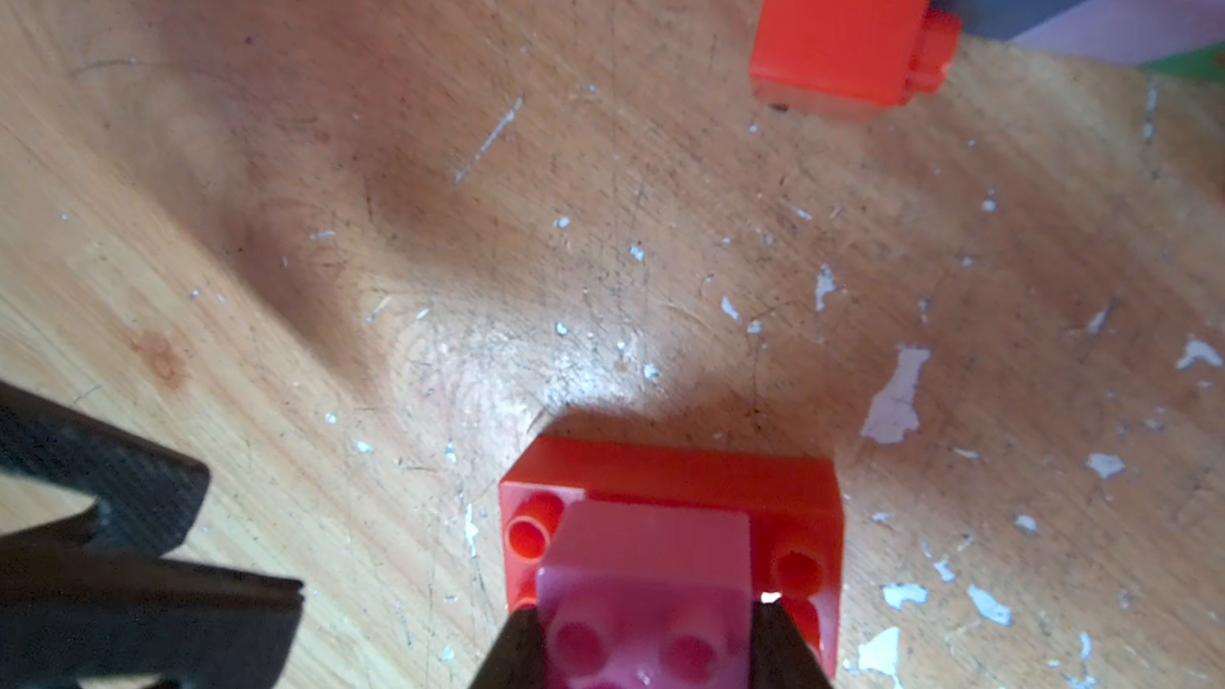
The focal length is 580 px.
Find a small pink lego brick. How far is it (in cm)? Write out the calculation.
Location: (644, 572)
Endpoints: (546, 642), (748, 652)
Size in pixels = sqrt((748 - 546)**2 + (652 - 642)**2) = 202 px
Physical size ~ 2.8 cm
Distance = focal length * physical size / size in pixels = 580 * 2.8 / 202 = 8.0 cm
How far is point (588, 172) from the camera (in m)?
0.117
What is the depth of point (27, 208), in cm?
14.9
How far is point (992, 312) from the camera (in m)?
0.107
